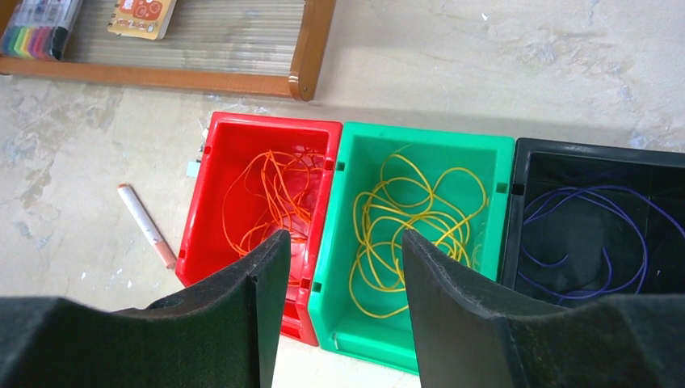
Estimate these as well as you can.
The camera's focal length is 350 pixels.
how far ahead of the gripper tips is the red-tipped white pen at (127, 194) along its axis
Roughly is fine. 18 centimeters
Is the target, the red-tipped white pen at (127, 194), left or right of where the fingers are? left
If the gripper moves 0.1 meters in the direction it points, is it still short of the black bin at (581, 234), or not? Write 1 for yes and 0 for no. 0
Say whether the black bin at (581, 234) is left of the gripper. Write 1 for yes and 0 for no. 0
